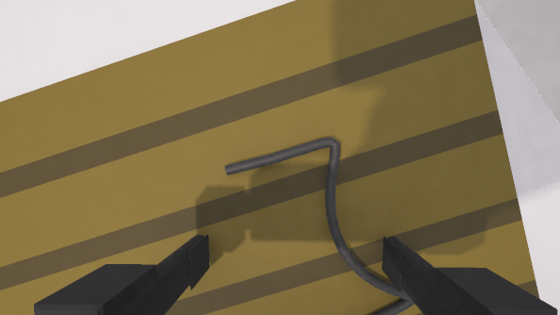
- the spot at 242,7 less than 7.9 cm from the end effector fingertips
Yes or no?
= No.
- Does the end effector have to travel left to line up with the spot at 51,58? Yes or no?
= Yes.
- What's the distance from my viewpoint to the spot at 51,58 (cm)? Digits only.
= 14
